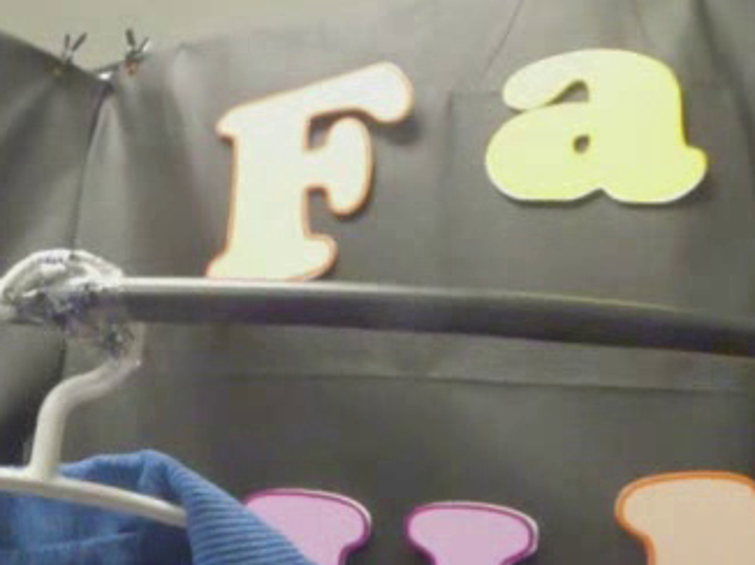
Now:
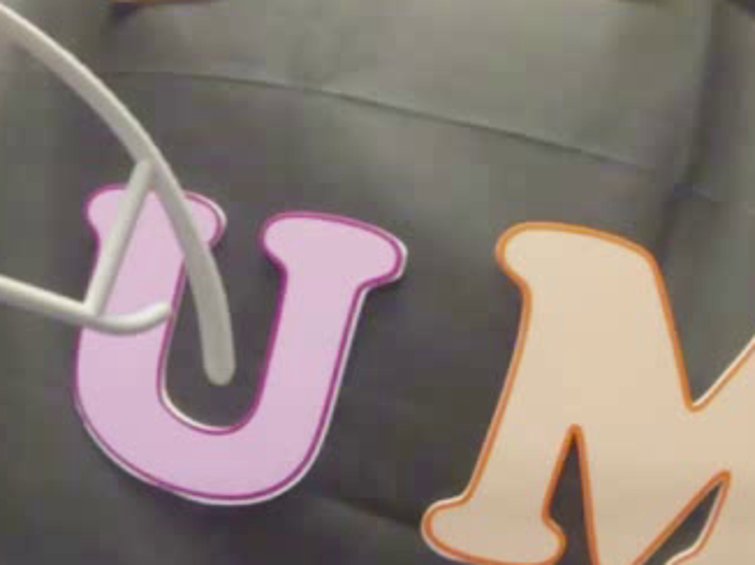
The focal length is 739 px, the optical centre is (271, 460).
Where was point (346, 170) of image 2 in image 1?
[469, 454]
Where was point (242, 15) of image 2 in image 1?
[339, 301]
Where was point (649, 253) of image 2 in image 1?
[751, 479]
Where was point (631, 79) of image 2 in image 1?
[700, 299]
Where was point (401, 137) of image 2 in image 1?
[513, 409]
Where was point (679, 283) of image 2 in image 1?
out of view
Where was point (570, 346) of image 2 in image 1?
out of view
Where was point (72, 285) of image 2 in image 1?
out of view
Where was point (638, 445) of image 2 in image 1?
out of view
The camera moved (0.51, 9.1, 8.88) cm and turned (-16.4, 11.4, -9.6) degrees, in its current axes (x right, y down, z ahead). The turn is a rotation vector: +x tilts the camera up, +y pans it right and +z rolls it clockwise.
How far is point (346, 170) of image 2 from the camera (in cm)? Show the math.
In image 1: (469, 454)
Lens distortion: too large to triangulate
Estimated depth ≈ 55.9 cm
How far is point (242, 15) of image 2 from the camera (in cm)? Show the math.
In image 1: (339, 301)
Lens distortion: too large to triangulate
Estimated depth ≈ 58.7 cm
